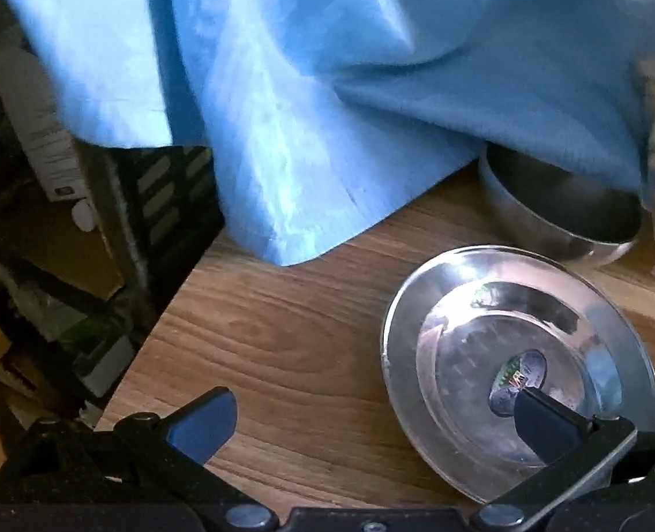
Operator: Need the camera-distance difference: the spot at (187, 213) minus the spot at (225, 356).
[A] 0.080 m
[B] 0.054 m
Robot: [A] 0.080 m
Operator: Does the camera see the spot at (411, 338) at a greater distance than the spot at (101, 477)?
[A] Yes
[B] No
Robot: [A] Yes
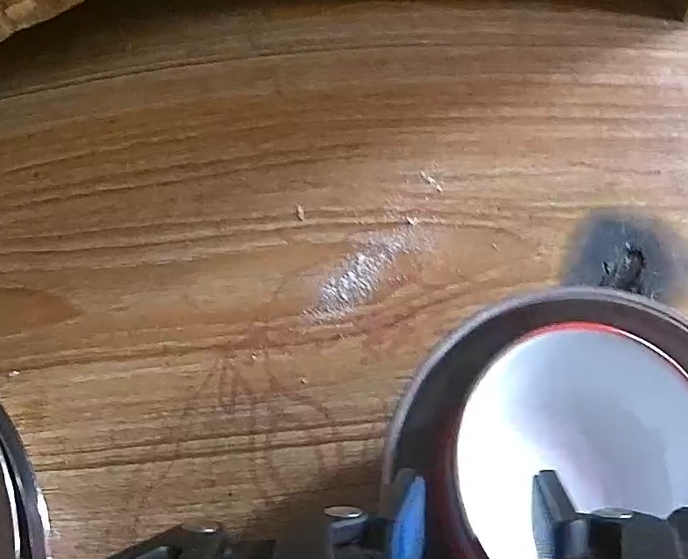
Operator: Need the camera-distance difference: the spot at (203, 264) minus the spot at (662, 449).
[A] 0.063 m
[B] 0.044 m
[C] 0.091 m
[D] 0.131 m
Robot: [C] 0.091 m
Operator: Does the camera see the spot at (200, 416) at a greater distance than the spot at (461, 201)?
[A] Yes
[B] No
Robot: [B] No
